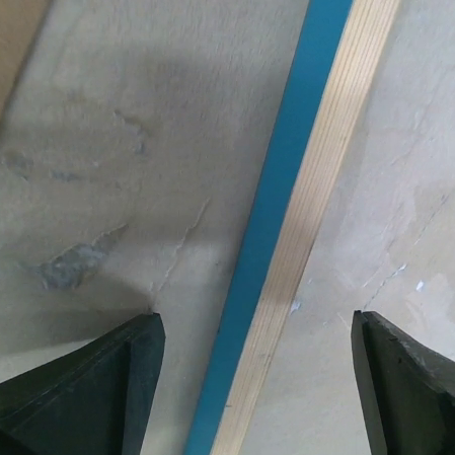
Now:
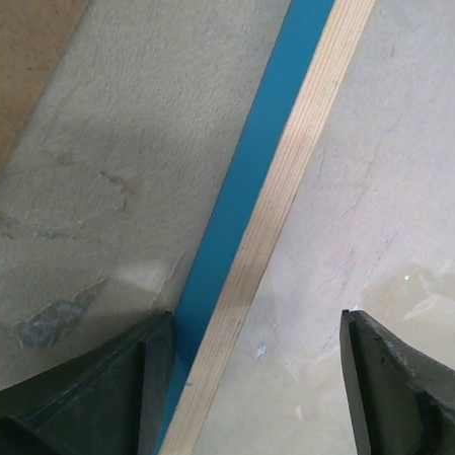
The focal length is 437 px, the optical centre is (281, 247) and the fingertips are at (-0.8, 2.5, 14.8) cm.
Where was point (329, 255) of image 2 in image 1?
[374, 210]
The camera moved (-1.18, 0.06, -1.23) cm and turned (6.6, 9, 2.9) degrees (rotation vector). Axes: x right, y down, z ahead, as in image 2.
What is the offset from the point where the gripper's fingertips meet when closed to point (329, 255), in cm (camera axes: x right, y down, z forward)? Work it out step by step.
Match in image 1: (374, 210)
Lens distortion: small
Without the rotation = (374, 210) rotated by (-6.6, -9, -2.9) degrees = (303, 258)
Disparity in x = 303 - 329 = -26 px
Pixels from centre = 303 - 281 = 22 px
Depth = (focal length * move right - pixels from centre * move ahead) / disparity = (437 * (-1.18) - 22 * (-1.23)) / (-26) = (-515.66 - (-27.06)) / (-26) = -488.6 / (-26) = 18.8 cm
Right of the camera = (x - centre x) * depth / focal length = (329 - 281) * 18.8 / 437 = 2.1 cm
Down from the camera = (y - centre y) * depth / focal length = (255 - 247) * 18.8 / 437 = 0.3 cm
Offset = (right, down, depth) - fingertips = (2.1, 0.3, 18.8) - (-0.8, 2.5, 14.8) = (2.9, -2.2, 4.0) cm
Between the fingers? no
